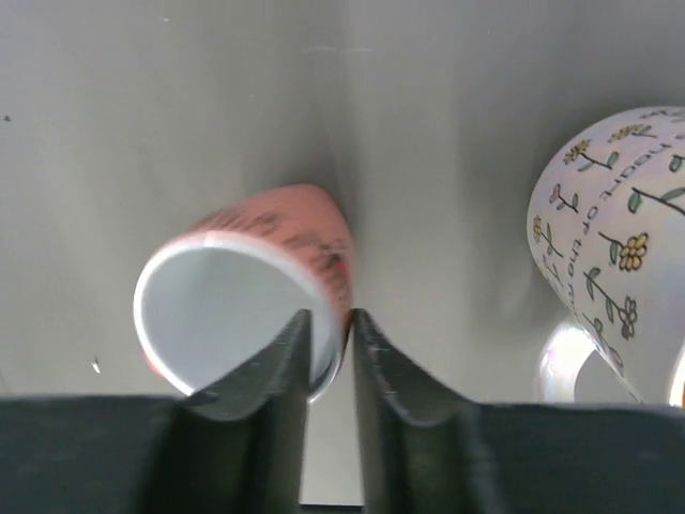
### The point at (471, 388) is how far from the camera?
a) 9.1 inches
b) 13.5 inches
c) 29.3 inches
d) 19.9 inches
a

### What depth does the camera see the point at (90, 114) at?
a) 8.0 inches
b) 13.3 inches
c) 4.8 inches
a

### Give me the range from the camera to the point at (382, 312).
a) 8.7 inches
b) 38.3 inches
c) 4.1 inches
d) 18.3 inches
a

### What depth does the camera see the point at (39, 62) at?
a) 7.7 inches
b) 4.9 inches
a

